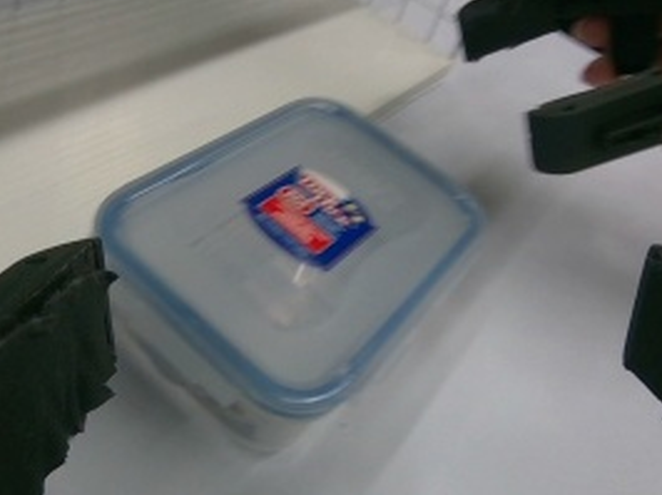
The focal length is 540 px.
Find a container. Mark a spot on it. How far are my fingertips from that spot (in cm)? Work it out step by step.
Where the fingertips would meet: pixel (367, 275), depth ≈ 11.2 cm
Container: pixel (287, 240), depth ≈ 16.7 cm
Ahead = object depth − fingertip depth = 16.7 − 11.2 = 5.5 cm
Right of the fingertips ≈ -2.0 cm
Down from the fingertips ≈ -0.8 cm
Straight-line distance = √(ahead² + right² + down²) = √(5.5² + (-2.0)² + (-0.8)²) = 5.9 cm
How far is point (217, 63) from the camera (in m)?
0.283
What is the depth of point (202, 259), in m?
0.156
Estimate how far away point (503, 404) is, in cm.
21.3
